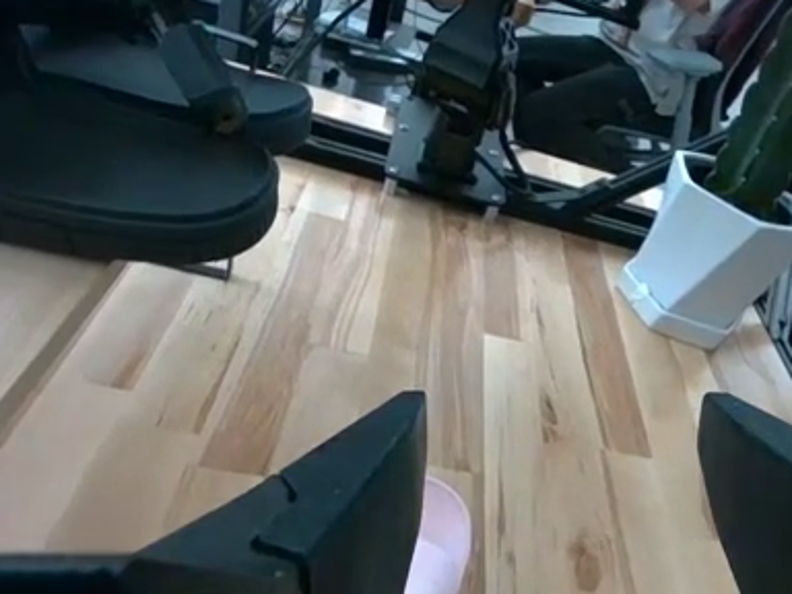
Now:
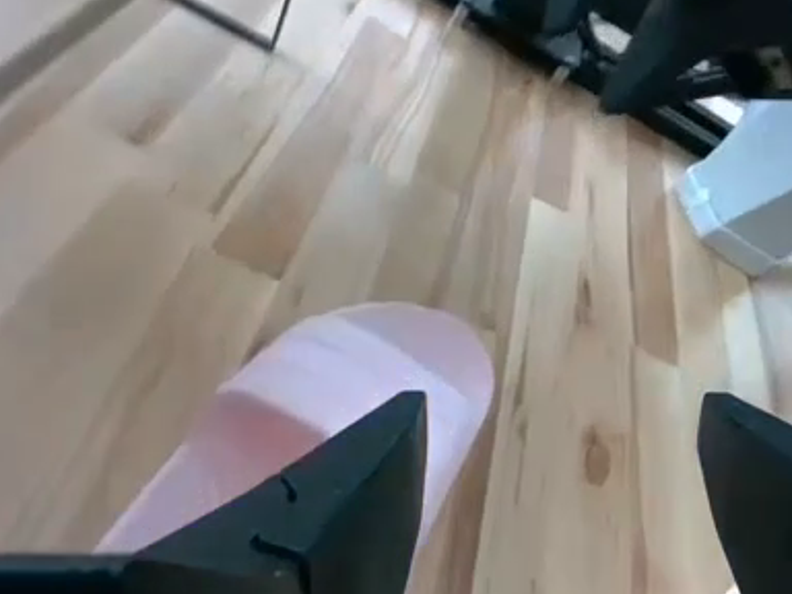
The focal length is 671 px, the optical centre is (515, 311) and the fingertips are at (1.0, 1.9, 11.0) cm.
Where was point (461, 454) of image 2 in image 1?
[452, 592]
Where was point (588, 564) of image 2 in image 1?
out of view
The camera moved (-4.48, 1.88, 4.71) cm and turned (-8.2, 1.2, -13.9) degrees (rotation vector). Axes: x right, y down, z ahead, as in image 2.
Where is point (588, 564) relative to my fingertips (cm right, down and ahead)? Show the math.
In image 1: out of view, so can't triangulate
Depth ≈ 34.5 cm
Right of the camera = (x − centre x) × depth / focal length = (588 − 515) × 34.5 / 671 = 3.8 cm
Down from the camera = (y − centre y) × depth / focal length = (564 − 311) × 34.5 / 671 = 13.0 cm
Offset = (right, down, depth) − fingertips = (3.8, 13.0, 34.5) − (1.0, 1.9, 11.0) = (2.8, 11.1, 23.5) cm
Would closing now pinch that exact spot? no
